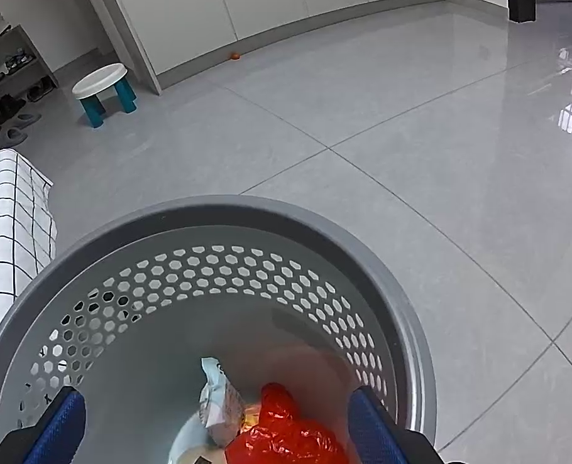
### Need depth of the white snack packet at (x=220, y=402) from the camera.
31.7 centimeters

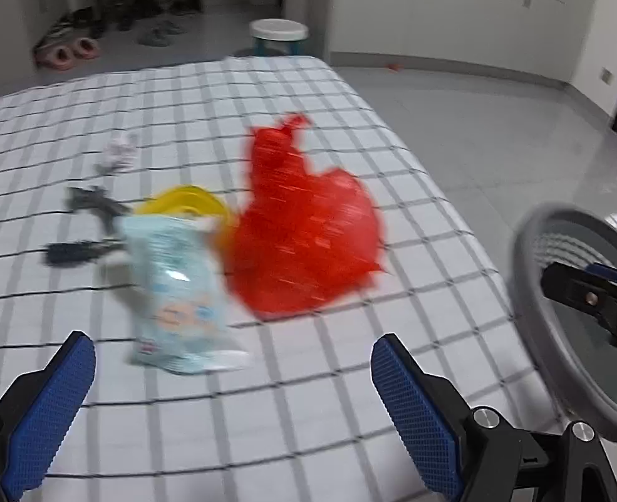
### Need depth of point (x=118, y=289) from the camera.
25.6 centimeters

